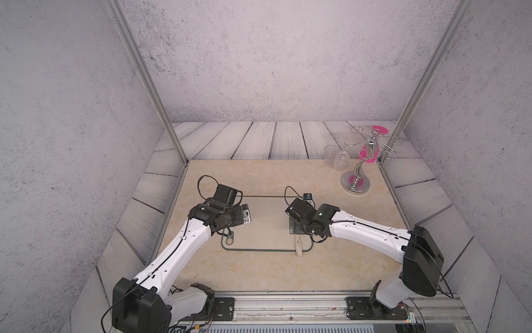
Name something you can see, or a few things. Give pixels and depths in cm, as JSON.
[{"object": "clear wine glass", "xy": [341, 159], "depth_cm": 103.7}, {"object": "chrome pink glass holder stand", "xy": [352, 182], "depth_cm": 111.8}, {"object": "clear drinking glass", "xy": [329, 150], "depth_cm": 121.9}]
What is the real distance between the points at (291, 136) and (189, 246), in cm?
82.4
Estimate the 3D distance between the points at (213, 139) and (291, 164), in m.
0.463
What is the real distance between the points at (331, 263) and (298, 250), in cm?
14.1
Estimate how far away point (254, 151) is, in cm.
123.6
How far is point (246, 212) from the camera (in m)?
0.745
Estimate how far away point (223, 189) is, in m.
0.626
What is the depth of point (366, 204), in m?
1.040
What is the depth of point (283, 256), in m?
0.874
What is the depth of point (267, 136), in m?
1.149
